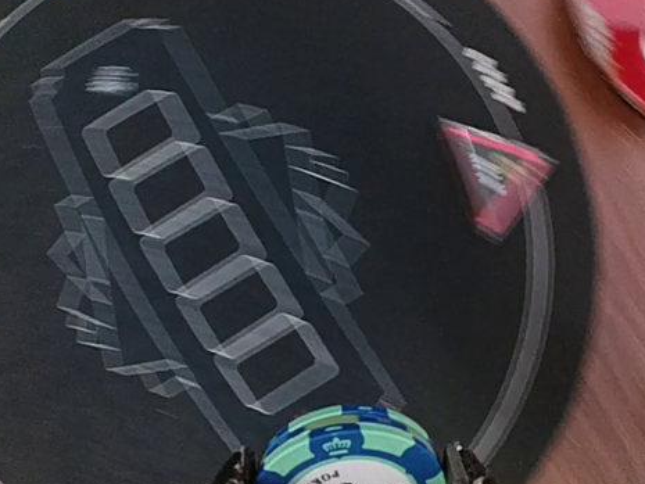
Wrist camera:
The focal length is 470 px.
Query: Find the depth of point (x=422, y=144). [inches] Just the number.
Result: 10.1
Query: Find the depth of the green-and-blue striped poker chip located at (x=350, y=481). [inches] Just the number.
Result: 3.2
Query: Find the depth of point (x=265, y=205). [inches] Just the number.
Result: 9.5
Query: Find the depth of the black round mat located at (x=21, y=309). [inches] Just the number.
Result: 8.6
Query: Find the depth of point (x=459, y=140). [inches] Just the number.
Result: 10.2
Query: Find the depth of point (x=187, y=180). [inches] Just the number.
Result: 9.3
